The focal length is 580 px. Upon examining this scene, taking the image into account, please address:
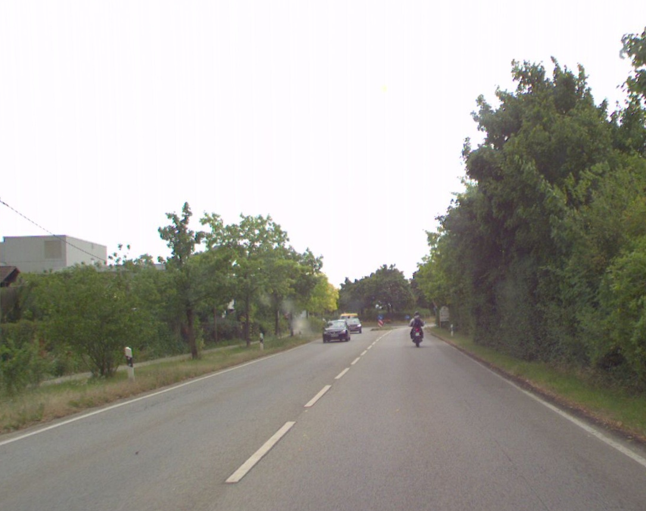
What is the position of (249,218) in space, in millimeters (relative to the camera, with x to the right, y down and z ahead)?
(-3950, -1934, 34453)

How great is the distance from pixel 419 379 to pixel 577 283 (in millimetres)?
4284

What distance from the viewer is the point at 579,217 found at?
1136 cm

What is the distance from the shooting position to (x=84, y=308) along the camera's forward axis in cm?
1681

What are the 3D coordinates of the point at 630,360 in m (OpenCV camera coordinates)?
(5.32, 1.78, 9.21)

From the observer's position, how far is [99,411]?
1108 centimetres

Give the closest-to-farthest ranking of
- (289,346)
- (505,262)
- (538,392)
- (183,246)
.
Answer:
(538,392) → (505,262) → (183,246) → (289,346)

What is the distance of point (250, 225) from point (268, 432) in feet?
93.3

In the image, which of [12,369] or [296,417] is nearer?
[296,417]

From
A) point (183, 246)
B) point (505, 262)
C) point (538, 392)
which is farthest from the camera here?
point (183, 246)

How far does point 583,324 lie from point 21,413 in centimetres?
992

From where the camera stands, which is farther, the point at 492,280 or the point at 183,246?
the point at 183,246

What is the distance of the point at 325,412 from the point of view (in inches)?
356

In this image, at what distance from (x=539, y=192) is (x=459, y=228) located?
997cm

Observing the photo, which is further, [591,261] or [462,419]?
[591,261]

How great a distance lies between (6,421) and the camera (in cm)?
953

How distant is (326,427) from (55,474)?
3196 millimetres

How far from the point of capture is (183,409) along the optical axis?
10469mm

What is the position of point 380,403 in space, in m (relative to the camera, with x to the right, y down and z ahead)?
(1.05, 2.58, 9.91)

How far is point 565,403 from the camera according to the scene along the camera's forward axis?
917 centimetres

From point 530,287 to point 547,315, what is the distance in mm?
1337

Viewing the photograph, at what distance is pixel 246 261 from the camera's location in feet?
103

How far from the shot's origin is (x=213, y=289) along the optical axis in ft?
78.4
